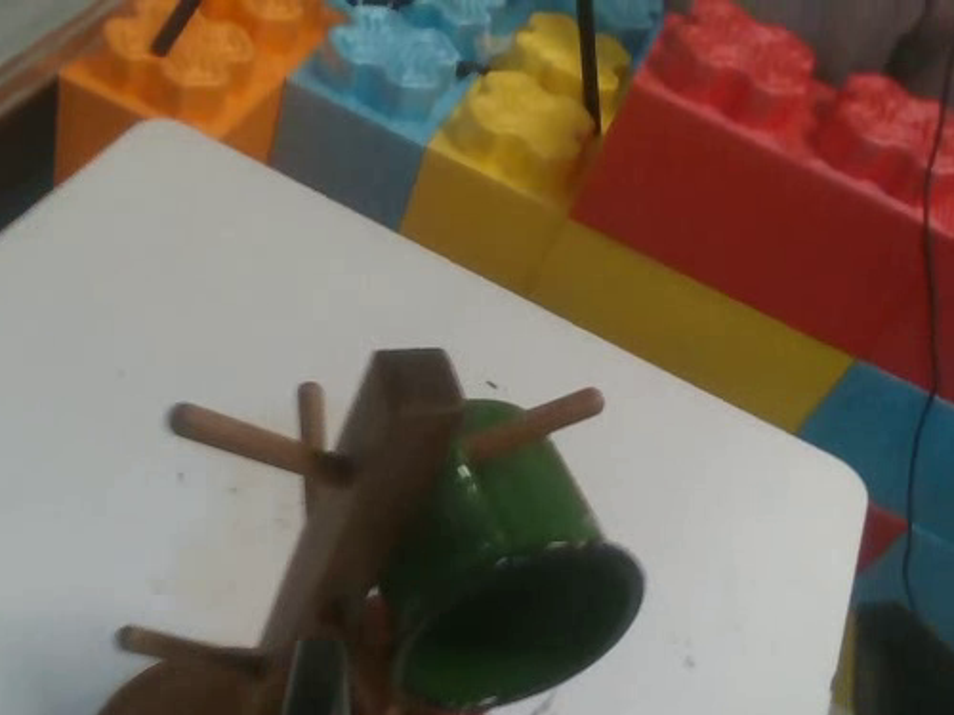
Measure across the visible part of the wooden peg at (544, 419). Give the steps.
True size ≈ 4.5 cm
Edges: (466, 455), (602, 394)
Size in the image = √((602 - 466)² + (455 - 394)²) = 149 px
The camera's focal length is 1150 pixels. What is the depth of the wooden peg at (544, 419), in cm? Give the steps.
Depth = focal length · true size / size in the image = 1150 · 4.5 / 149 = 34.7 cm
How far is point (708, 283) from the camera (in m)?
1.077
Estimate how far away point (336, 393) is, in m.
0.737
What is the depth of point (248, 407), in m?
0.709
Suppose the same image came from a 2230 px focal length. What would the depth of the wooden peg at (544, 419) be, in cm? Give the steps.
Depth = focal length · true size / size in the image = 2230 · 4.5 / 149 = 67.3 cm
